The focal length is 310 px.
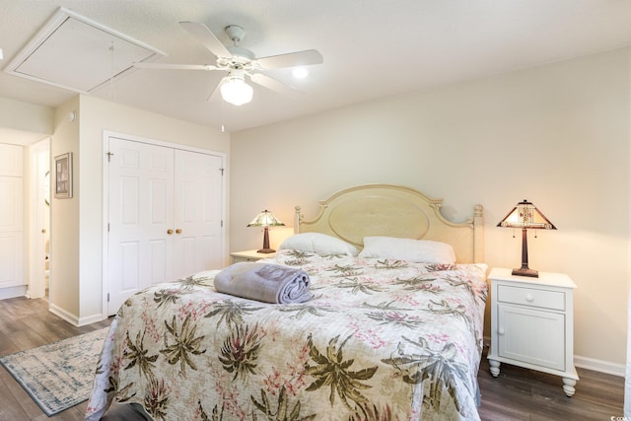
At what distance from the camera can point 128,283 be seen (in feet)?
11.7

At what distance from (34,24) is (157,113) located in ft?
6.02

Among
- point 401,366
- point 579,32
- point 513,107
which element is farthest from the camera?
point 513,107

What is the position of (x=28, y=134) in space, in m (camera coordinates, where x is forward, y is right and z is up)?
(3.55, -3.28, 0.87)

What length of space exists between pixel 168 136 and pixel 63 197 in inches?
51.5

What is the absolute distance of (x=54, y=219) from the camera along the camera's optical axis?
3561 millimetres

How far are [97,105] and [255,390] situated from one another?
3.44 m

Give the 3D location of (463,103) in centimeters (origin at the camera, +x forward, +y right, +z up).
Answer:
(286, 136, 99)

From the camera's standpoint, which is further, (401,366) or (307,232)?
(307,232)

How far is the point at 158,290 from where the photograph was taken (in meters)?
1.77

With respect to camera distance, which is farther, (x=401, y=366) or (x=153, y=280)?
(x=153, y=280)

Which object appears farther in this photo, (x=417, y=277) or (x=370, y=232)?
(x=370, y=232)

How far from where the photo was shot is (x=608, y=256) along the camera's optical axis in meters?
2.29

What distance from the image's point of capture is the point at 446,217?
2938 millimetres

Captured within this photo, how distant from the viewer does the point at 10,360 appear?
2428 mm

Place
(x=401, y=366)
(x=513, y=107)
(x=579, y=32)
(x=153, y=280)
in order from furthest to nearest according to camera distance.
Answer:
(x=153, y=280)
(x=513, y=107)
(x=579, y=32)
(x=401, y=366)

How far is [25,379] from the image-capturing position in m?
2.16

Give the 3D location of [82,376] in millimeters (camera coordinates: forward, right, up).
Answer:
(2225, -1668, -1185)

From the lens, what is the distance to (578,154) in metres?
2.39

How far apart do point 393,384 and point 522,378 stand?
6.04 ft

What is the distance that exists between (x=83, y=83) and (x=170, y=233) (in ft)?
6.03

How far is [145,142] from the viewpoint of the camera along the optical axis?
370 centimetres

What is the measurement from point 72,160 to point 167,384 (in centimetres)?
288
